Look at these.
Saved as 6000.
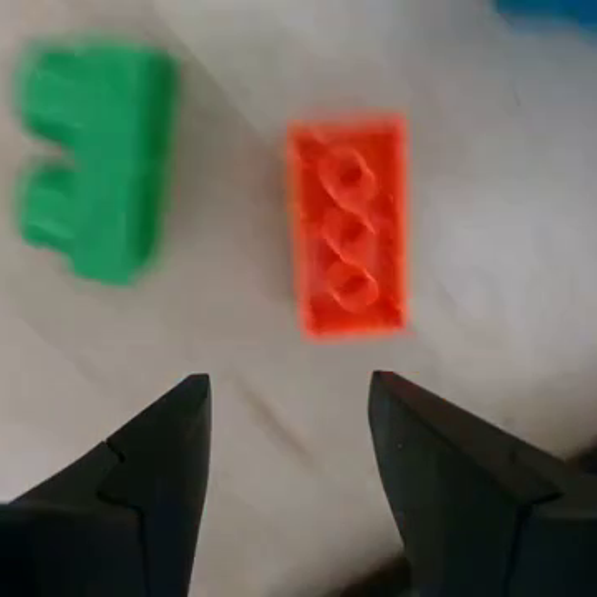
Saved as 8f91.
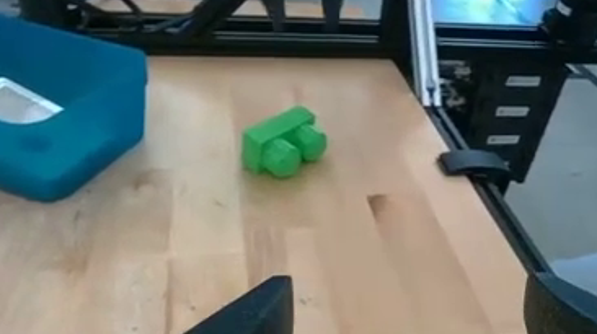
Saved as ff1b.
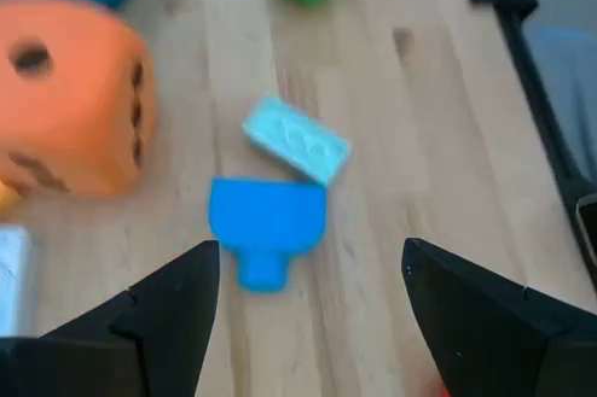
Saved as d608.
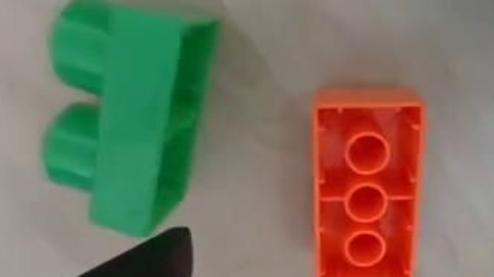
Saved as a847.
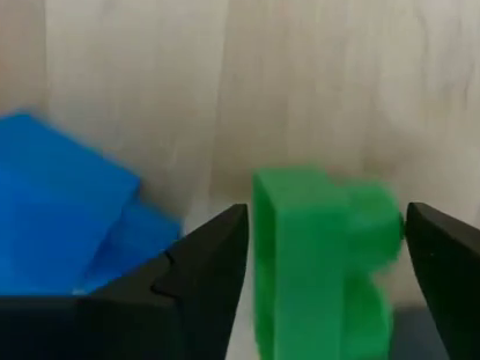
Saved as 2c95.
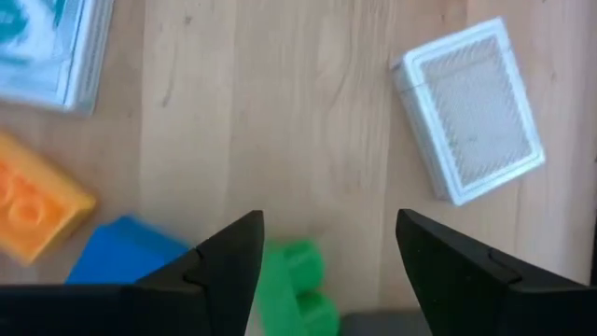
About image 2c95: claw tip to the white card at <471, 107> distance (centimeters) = 12
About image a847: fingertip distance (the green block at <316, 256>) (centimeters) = 2
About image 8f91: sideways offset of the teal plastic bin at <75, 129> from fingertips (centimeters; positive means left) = 19
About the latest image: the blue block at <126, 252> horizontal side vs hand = left
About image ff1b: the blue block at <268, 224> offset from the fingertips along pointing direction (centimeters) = 9
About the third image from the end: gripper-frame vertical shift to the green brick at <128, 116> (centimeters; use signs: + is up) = 2
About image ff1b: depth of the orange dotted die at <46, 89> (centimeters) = 17
